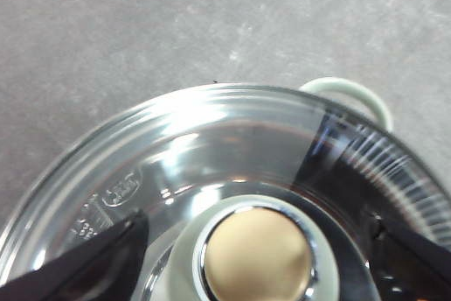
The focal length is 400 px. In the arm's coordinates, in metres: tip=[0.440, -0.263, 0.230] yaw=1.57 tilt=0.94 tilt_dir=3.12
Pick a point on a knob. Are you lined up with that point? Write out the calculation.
Knob: at (257, 262)
Going straight down, the gripper lands at: (253, 234)
Gap right in the picture ≈ 0.001 m
Gap up in the picture ≈ -0.010 m
Picture right, in the arm's axes = (cos(yaw), sin(yaw)) = (cos(1.57), sin(1.57)) = (0.001, 1.000)
Picture up, in the arm's axes = (-sin(yaw), cos(yaw)) = (-1.000, 0.001)
Move = gap right × picture right + gap up × picture up = 0.001 × (0.001, 1.000) + (-0.010) × (-1.000, 0.001) = (0.010, 0.001) m
Goal = tip + move = (0.440, -0.263) + (0.010, 0.001) = (0.450, -0.262) m
Distance to move = √(0.010² + 0.001²) = 0.010 m
Lined up (within 0.02 m)? 0.010 < 0.02, so yes
